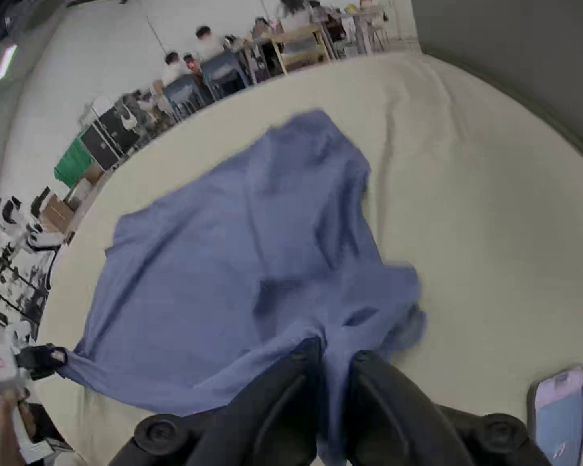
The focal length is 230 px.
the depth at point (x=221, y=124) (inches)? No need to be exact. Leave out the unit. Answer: 32
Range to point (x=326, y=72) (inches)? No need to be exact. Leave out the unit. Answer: 33
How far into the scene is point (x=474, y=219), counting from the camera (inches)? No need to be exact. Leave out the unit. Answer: 8
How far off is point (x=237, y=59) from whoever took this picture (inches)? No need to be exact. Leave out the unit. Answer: 99
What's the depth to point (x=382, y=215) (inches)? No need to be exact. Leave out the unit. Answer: 10
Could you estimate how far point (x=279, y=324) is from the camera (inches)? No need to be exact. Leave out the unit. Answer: 7
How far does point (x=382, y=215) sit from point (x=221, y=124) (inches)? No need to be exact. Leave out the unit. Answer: 30
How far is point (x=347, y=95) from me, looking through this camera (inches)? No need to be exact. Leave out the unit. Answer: 22
